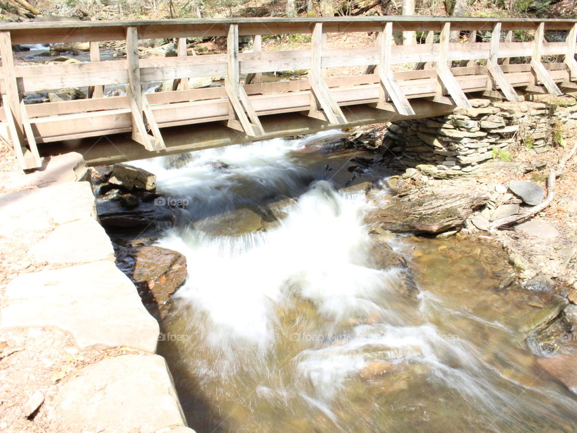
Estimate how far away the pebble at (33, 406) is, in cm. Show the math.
Opposite edges: (42, 392), (23, 416)
Real size: about 15.8 cm
Apparent size = sqrt((42 - 23)^2 + (416 - 392)^2) = 31 px
Focal length: about 480 px
Depth = focal length * real size / apparent size = 480 * 15.8 / 31 = 244.6 cm
